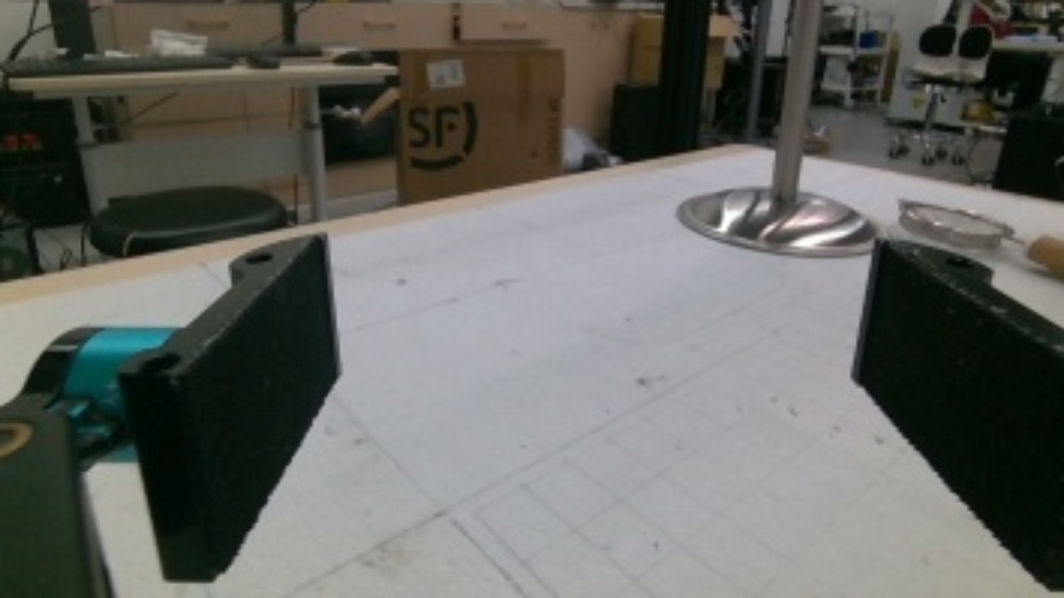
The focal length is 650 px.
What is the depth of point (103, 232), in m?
1.034
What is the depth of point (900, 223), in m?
0.481
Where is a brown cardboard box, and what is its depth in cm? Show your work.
Pixel: (482, 94)
Endpoints: (401, 126), (560, 126)
Size in the image = 560 − 401 = 159 px
Physical size ≈ 49.2 cm
Depth = focal length × physical size ÷ size in the image = 650 × 49.2 ÷ 159 = 201.1 cm
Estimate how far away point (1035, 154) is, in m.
2.664
